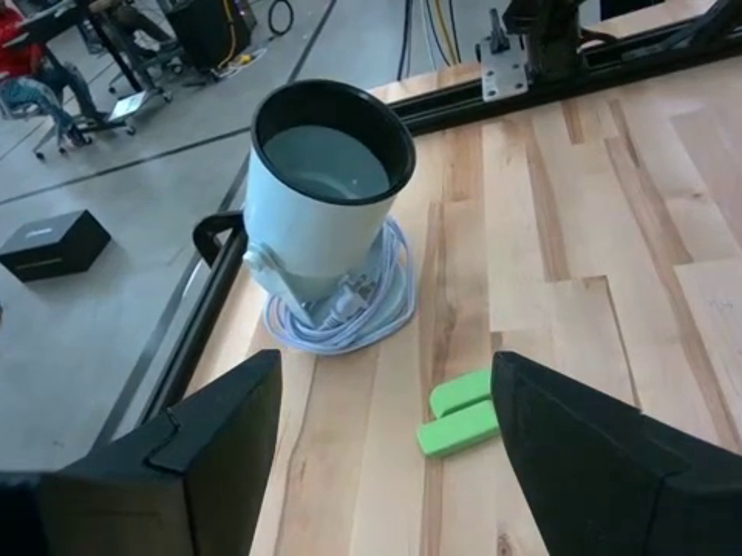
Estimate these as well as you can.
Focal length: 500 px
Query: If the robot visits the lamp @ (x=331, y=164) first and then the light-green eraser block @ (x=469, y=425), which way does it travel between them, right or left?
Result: Right
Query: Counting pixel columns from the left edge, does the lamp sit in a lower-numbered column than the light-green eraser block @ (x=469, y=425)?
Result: Yes
